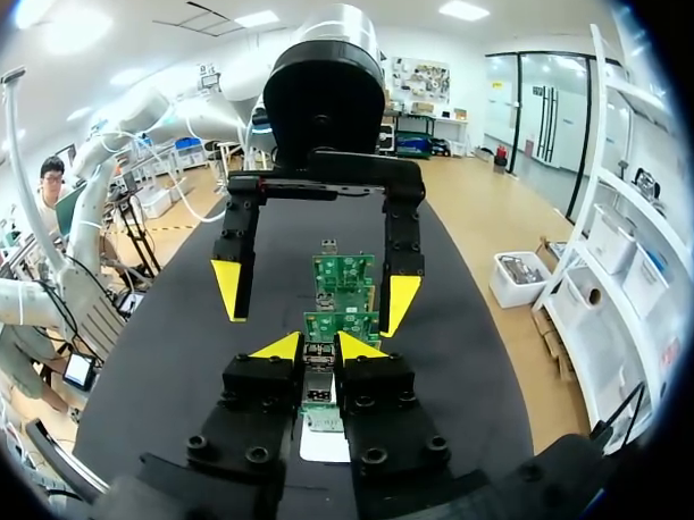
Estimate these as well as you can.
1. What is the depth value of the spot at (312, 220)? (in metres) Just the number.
0.598
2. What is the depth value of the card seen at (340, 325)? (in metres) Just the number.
0.206
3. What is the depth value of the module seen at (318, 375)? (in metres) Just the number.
0.107
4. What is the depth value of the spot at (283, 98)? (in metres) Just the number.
0.101
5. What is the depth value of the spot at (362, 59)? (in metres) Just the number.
0.090
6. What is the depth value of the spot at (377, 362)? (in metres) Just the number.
0.084
